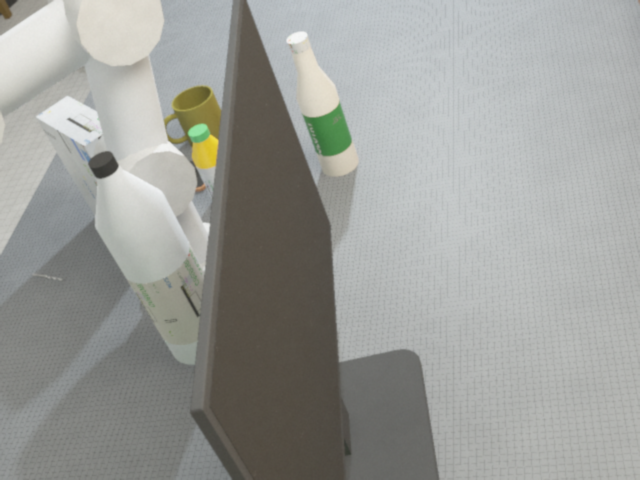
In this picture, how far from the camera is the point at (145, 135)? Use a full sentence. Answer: The point at (145, 135) lies at roughly 110cm from the camera.
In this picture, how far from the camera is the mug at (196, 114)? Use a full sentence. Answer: The mug at (196, 114) lies at roughly 147cm from the camera.
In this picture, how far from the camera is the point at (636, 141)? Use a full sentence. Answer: The point at (636, 141) lies at roughly 121cm from the camera.
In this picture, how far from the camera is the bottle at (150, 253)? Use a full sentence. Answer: The bottle at (150, 253) lies at roughly 101cm from the camera.
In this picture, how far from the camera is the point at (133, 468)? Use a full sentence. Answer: The point at (133, 468) lies at roughly 104cm from the camera.
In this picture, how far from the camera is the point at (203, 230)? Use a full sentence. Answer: The point at (203, 230) lies at roughly 123cm from the camera.
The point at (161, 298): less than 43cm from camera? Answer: No
